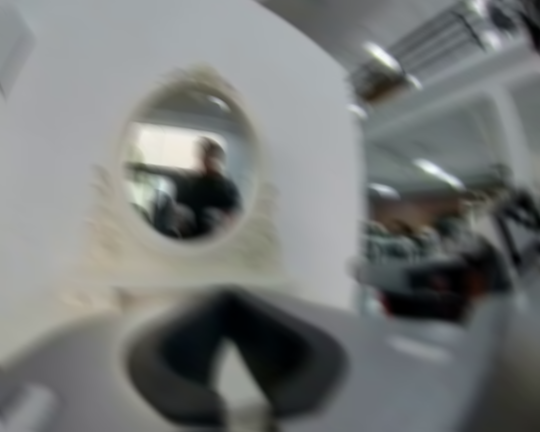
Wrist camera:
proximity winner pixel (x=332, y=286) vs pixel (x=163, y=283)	Pixel (x=163, y=283)
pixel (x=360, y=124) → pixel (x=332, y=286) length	126.0 in
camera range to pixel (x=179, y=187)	21.8 in
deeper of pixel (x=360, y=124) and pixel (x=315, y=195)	Pixel (x=360, y=124)
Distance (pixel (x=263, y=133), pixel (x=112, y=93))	22.5 in
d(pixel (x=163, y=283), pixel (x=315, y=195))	26.0 in
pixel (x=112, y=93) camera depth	15.6 in
